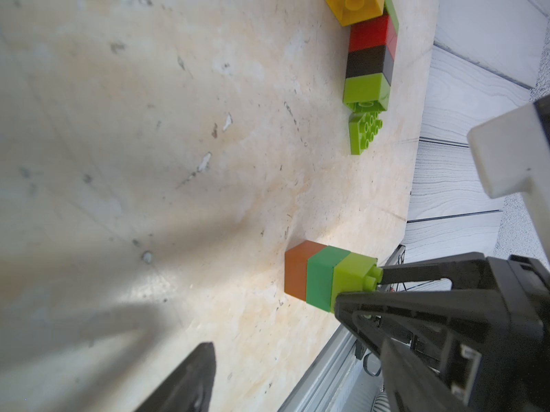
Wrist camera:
(1) Of pixel (x=140, y=70) and the lime plate at (x=365, y=131), which one is farther from the camera?
Solution: Looks like the lime plate at (x=365, y=131).
(2) Of pixel (x=61, y=296) and pixel (x=280, y=197), which one is farther from the camera?
Solution: Looks like pixel (x=280, y=197).
(3) Of pixel (x=90, y=87) and pixel (x=295, y=177), which one is farther from the camera?
Solution: Looks like pixel (x=295, y=177).
(4) Of pixel (x=306, y=352) and pixel (x=411, y=308), which one is farther from the camera?
Solution: Looks like pixel (x=306, y=352).
